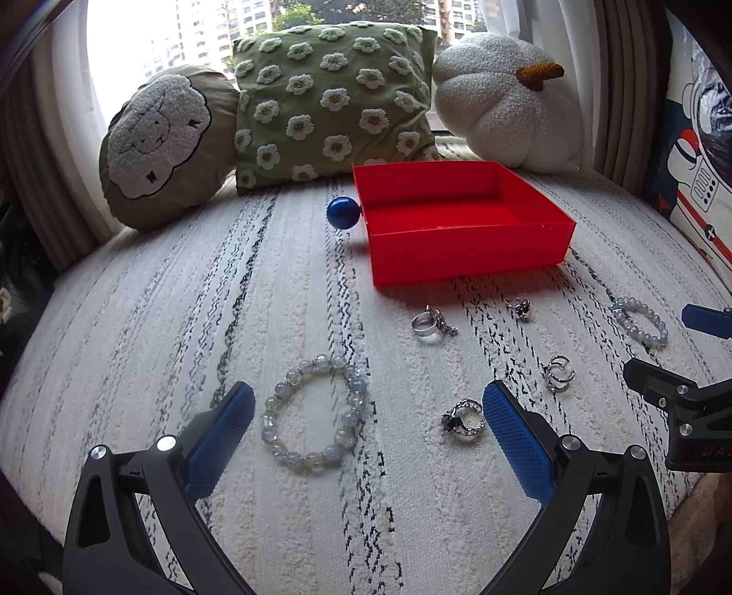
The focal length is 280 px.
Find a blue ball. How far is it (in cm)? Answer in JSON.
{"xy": [343, 212], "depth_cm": 26.2}
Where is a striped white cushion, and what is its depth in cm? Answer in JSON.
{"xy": [137, 320], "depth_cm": 24.1}
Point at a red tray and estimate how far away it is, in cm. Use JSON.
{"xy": [466, 249], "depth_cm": 21.1}
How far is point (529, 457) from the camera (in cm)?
6.6
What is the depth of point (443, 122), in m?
0.460
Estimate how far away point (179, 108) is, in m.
0.326
